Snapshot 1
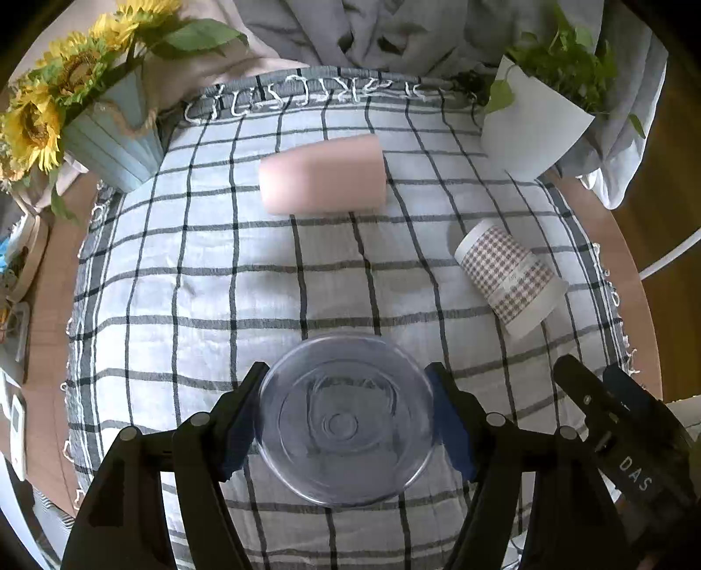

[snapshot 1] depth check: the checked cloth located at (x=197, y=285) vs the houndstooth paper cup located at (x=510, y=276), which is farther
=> the checked cloth
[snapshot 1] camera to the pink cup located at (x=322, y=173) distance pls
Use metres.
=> 0.202 m
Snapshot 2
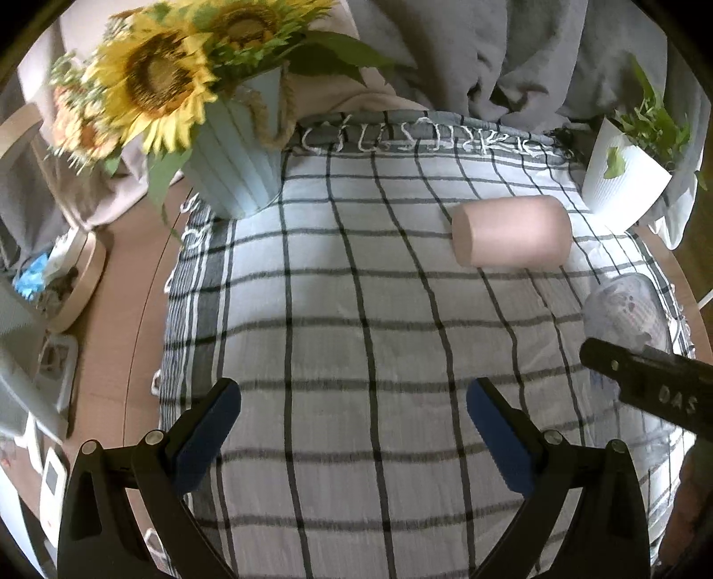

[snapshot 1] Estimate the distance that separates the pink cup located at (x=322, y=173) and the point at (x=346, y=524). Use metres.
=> 0.285 m
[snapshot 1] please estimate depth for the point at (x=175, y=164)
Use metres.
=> 0.281 m
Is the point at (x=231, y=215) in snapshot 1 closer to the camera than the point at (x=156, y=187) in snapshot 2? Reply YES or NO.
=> NO
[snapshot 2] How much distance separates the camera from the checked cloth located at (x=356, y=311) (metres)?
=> 0.222 m
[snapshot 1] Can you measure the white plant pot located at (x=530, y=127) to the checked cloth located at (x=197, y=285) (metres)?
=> 0.403 m
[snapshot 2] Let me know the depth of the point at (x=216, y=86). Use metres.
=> 0.139 m
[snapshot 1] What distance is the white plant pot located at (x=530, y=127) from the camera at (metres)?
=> 0.216 m
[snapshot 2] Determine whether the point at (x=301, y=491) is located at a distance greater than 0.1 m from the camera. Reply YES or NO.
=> YES
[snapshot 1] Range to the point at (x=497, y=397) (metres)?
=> 0.198 m
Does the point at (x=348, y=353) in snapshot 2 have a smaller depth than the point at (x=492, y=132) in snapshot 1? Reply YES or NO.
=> YES
